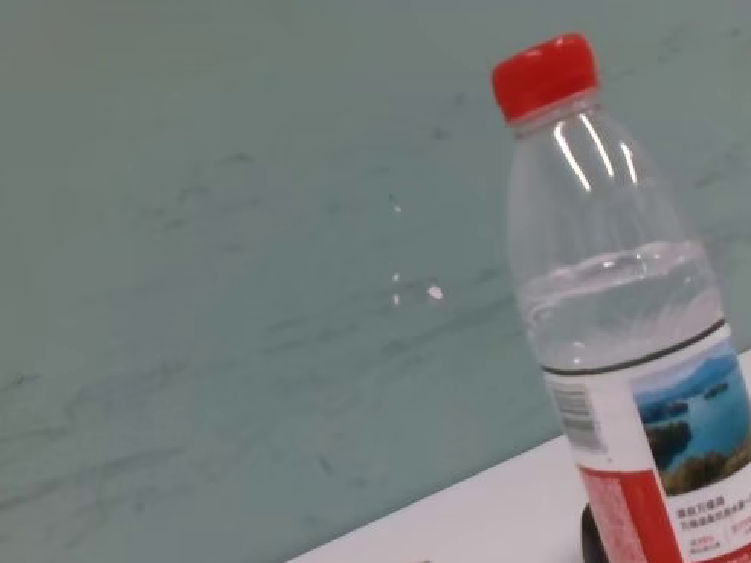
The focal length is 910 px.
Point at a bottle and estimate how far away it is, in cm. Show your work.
Position in the image: (614, 279)
Opposite edges: (537, 359), (720, 305)
Span in the image = √((720 − 537)² + (359 − 305)²) = 191 px
Physical span ≈ 6.1 cm
Distance = focal length × physical span / span in the image = 910 × 6.1 / 191 = 29.1 cm
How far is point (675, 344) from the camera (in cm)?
28.5
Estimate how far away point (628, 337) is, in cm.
28.8
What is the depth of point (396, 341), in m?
0.59
